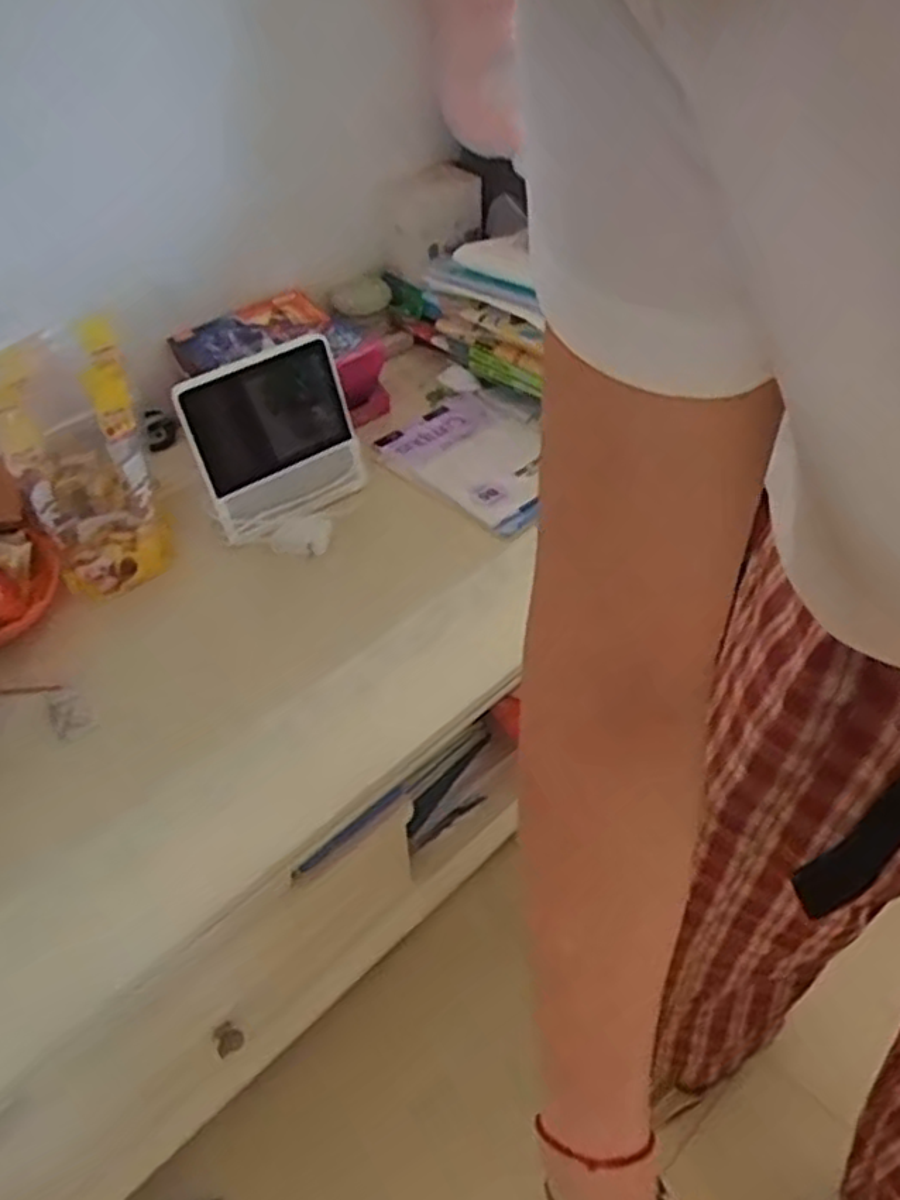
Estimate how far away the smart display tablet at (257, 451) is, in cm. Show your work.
Edge pixels: (252, 356), (313, 515)
True span ~ 21.2 cm
Span in the image = sqrt((313 - 252)**2 + (515 - 356)**2) = 170 px
Focal length ~ 850 px
Depth = focal length * true span / span in the image = 850 * 21.2 / 170 = 106.0 cm
